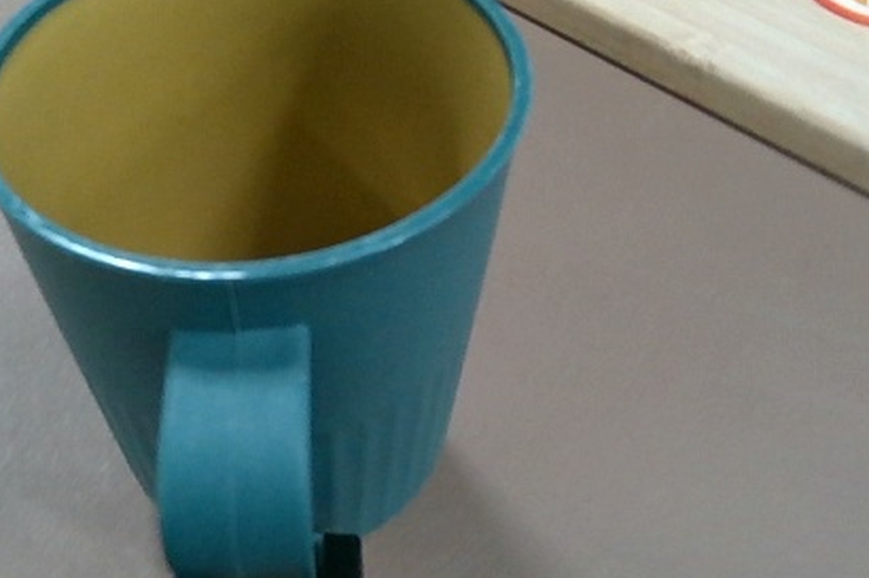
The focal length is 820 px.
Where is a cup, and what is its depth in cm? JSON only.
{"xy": [244, 134], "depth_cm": 16.6}
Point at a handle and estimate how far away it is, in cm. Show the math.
Location: (236, 441)
Endpoints: (160, 505), (310, 501)
Span in the image = √((310 − 160)² + (505 − 501)²) = 150 px
True span ≈ 1.7 cm
Distance = focal length × true span / span in the image = 820 × 1.7 / 150 = 9.3 cm
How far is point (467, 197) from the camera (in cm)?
10.4
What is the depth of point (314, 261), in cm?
9.6
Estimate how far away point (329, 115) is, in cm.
15.9
